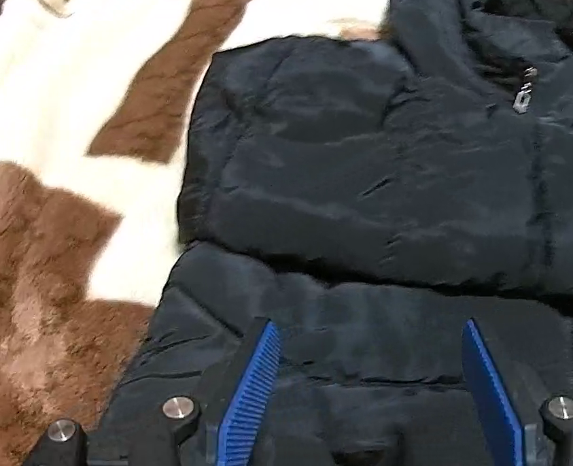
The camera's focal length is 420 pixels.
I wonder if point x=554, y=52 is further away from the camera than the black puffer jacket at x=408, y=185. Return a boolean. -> True
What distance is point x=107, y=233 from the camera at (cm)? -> Roughly 23.9 cm
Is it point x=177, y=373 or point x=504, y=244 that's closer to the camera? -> Point x=177, y=373
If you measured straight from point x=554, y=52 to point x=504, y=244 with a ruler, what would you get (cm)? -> Roughly 25.4 cm
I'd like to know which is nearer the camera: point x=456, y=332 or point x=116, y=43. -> Point x=456, y=332
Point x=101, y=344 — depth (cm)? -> Roughly 20.0 cm
